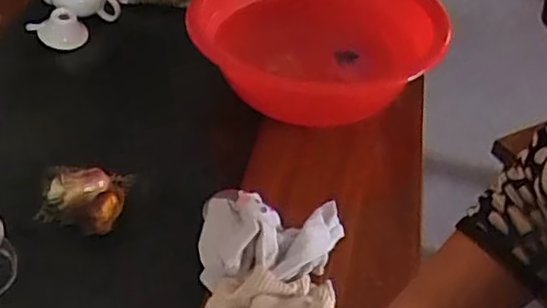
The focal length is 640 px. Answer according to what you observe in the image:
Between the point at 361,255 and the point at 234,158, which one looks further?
the point at 234,158

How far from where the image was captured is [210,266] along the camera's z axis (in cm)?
57.7

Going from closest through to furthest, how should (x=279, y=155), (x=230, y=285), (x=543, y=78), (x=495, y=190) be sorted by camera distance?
(x=495, y=190)
(x=230, y=285)
(x=279, y=155)
(x=543, y=78)

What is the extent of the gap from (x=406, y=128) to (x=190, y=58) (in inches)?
12.65

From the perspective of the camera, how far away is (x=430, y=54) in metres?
0.709

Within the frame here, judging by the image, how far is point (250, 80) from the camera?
2.259ft

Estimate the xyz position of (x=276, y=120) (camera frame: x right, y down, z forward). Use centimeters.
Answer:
(0.3, -3.9, 73.7)

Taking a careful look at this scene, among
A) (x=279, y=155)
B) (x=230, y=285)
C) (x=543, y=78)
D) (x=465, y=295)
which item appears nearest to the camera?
(x=465, y=295)

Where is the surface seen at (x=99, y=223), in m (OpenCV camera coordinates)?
(-0.167, 0.067, 0.611)

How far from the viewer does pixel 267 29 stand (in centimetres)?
81.1

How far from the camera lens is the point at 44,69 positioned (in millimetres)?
837

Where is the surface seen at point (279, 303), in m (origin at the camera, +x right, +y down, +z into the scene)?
(0.005, 0.122, 0.529)

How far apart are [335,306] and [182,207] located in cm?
19.9

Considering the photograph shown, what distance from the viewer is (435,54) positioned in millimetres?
712

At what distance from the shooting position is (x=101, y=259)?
24.04 inches

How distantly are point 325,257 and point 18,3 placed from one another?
675mm

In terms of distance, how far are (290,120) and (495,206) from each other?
340 millimetres

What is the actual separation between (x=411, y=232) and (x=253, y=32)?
32.4cm

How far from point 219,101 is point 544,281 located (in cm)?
44.4

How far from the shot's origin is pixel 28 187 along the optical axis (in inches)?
27.13

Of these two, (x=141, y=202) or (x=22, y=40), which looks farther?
(x=22, y=40)

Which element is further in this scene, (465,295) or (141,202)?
(141,202)

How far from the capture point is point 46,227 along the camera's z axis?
0.620 meters
